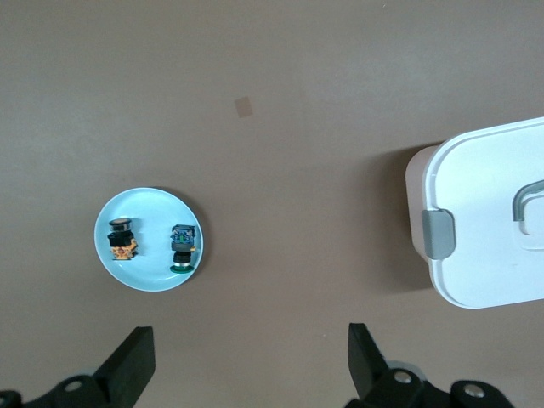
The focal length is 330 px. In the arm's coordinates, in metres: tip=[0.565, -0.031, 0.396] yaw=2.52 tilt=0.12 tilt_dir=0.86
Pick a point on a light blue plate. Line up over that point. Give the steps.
Light blue plate: at (154, 219)
Spot straight below the gripper: (271, 195)
Offset right in the image ~ -0.201 m
Offset up in the image ~ -0.038 m
Image right, in the arm's axes = (cos(yaw), sin(yaw)) = (cos(2.52), sin(2.52)) = (-0.813, 0.582)
Image up, in the arm's axes = (-sin(yaw), cos(yaw)) = (-0.582, -0.813)
Move = offset right * image right + offset up * image up = -0.201 * (-0.813, 0.582) + (-0.038) * (-0.582, -0.813) = (0.186, -0.086) m
Target = tip + move = (0.565, -0.031) + (0.186, -0.086) = (0.751, -0.117) m
Length of the move = sqrt(0.186**2 + (-0.086)**2) = 0.205 m
Lined up before the move (within 0.02 m)? 0.205 >= 0.02, so no
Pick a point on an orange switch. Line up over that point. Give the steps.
Orange switch: at (123, 242)
Spot straight below the gripper: (271, 195)
Offset right in the image ~ -0.245 m
Offset up in the image ~ -0.070 m
Image right, in the arm's axes = (cos(yaw), sin(yaw)) = (cos(2.52), sin(2.52)) = (-0.813, 0.582)
Image up, in the arm's axes = (-sin(yaw), cos(yaw)) = (-0.582, -0.813)
Move = offset right * image right + offset up * image up = -0.245 * (-0.813, 0.582) + (-0.070) * (-0.582, -0.813) = (0.240, -0.086) m
Target = tip + move = (0.565, -0.031) + (0.240, -0.086) = (0.805, -0.117) m
Length of the move = sqrt(0.240**2 + (-0.086)**2) = 0.255 m
Lined up before the move (within 0.02 m)? 0.255 >= 0.02, so no
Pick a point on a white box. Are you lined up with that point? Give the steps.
White box: at (484, 221)
Spot straight below the gripper: (271, 195)
Offset right in the image ~ 0.271 m
Offset up in the image ~ -0.013 m
Image right, in the arm's axes = (cos(yaw), sin(yaw)) = (cos(2.52), sin(2.52)) = (-0.813, 0.582)
Image up, in the arm's axes = (-sin(yaw), cos(yaw)) = (-0.582, -0.813)
Move = offset right * image right + offset up * image up = 0.271 * (-0.813, 0.582) + (-0.013) * (-0.582, -0.813) = (-0.213, 0.168) m
Target = tip + move = (0.565, -0.031) + (-0.213, 0.168) = (0.352, 0.137) m
Length of the move = sqrt((-0.213)**2 + 0.168**2) = 0.271 m
Lined up (within 0.02 m)? 0.271 >= 0.02, so no
